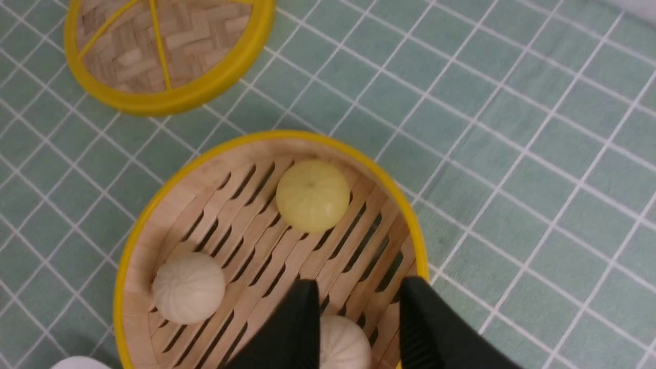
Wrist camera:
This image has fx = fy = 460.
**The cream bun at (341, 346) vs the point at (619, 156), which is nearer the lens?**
cream bun at (341, 346)

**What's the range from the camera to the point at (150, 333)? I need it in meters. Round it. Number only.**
0.36

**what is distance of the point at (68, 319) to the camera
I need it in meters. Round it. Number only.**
0.41

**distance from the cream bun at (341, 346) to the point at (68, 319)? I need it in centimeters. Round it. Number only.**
26

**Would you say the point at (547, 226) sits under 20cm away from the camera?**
No.

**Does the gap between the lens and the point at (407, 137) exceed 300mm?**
Yes.

